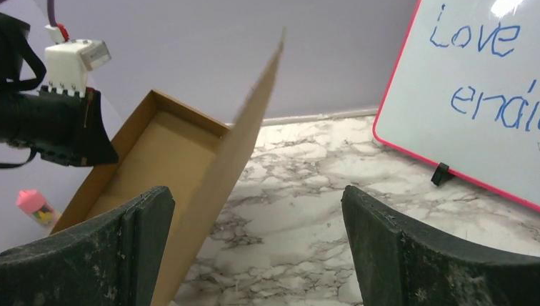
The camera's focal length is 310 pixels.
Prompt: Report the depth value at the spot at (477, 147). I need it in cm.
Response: 41.6 cm

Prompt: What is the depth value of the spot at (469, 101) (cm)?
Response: 42.9 cm

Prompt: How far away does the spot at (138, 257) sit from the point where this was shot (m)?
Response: 0.110 m

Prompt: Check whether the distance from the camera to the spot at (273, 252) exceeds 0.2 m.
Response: yes

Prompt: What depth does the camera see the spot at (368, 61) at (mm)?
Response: 621 mm

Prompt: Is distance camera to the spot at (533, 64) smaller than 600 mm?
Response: yes

